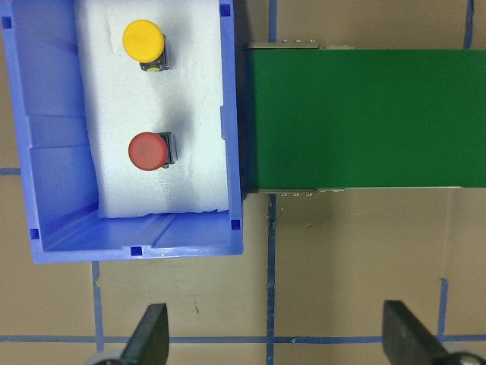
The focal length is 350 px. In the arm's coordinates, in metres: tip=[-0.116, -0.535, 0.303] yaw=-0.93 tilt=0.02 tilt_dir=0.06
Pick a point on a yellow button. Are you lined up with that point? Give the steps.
Yellow button: pixel (144, 43)
Where the gripper would land: (254, 204)
Gap right in the picture ≈ -0.104 m
Gap up in the picture ≈ 0.174 m
Picture right, in the arm's axes = (cos(yaw), sin(yaw)) = (cos(-0.93), sin(-0.93)) = (0.598, -0.802)
Picture up, in the arm's axes = (-sin(yaw), cos(yaw)) = (0.802, 0.598)
Move = gap right * picture right + gap up * picture up = -0.104 * (0.598, -0.802) + 0.174 * (0.802, 0.598) = (0.077, 0.187) m
New position = tip + move = (-0.116, -0.535) + (0.077, 0.187) = (-0.039, -0.348) m
Length of the move = sqrt(0.077^2 + 0.187^2) = 0.202 m
Lined up (within 0.02 m)? 0.202 >= 0.02, so no
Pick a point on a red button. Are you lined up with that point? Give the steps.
Red button: pixel (147, 148)
Where the gripper would land: (254, 204)
Gap right in the picture ≈ -0.106 m
Gap up in the picture ≈ 0.075 m
Picture right, in the arm's axes = (cos(yaw), sin(yaw)) = (cos(-0.93), sin(-0.93)) = (0.598, -0.802)
Picture up, in the arm's axes = (-sin(yaw), cos(yaw)) = (0.802, 0.598)
Move = gap right * picture right + gap up * picture up = -0.106 * (0.598, -0.802) + 0.075 * (0.802, 0.598) = (-0.003, 0.130) m
New position = tip + move = (-0.116, -0.535) + (-0.003, 0.130) = (-0.119, -0.405) m
Length of the move = sqrt((-0.003)^2 + 0.130^2) = 0.130 m
Lined up (within 0.02 m)? 0.130 >= 0.02, so no
